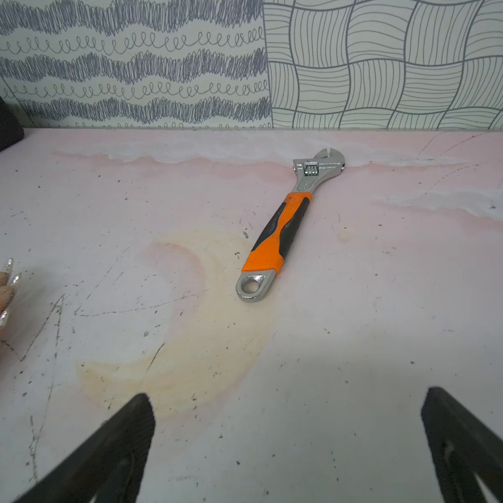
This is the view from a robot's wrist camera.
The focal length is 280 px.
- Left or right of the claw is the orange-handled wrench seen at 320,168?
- Right
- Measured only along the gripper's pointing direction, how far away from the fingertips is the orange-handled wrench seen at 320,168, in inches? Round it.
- Roughly 10 in
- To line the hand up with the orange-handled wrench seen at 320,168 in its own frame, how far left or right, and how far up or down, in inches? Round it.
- 1 in to the right / 1 in up
